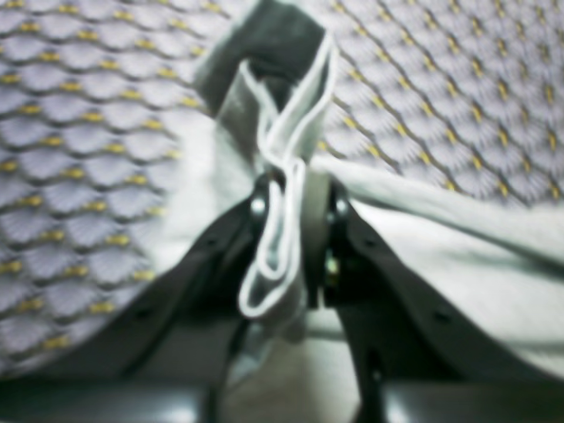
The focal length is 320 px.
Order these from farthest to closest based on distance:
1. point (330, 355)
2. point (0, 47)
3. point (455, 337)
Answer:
point (0, 47) > point (330, 355) > point (455, 337)

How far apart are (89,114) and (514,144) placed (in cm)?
29.6

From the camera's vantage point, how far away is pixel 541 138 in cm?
23.1

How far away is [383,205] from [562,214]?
12.9 centimetres

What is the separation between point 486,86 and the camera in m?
0.236

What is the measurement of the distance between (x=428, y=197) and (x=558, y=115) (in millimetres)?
135

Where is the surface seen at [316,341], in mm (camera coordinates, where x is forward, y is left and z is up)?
(173, -19, -71)

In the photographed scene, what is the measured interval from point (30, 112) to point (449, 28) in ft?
0.995

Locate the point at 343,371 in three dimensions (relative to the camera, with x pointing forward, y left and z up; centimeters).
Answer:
(17.2, -3.4, -8.7)

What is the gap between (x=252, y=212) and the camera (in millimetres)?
100

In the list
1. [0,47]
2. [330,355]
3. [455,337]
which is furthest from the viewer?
[0,47]

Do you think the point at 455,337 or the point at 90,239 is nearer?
the point at 455,337

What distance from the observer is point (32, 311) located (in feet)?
0.598

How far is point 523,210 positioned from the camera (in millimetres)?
215

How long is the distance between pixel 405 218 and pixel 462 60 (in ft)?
0.449

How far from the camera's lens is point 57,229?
192 mm

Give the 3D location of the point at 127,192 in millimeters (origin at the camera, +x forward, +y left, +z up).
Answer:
(198, 94, 11)

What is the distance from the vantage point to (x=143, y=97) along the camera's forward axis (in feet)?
0.694

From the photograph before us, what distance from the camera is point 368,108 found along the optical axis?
0.738ft

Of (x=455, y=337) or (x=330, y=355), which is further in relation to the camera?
(x=330, y=355)

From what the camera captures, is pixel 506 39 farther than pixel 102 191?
Yes

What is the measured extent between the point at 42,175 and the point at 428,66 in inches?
10.73

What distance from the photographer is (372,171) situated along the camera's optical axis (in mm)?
210
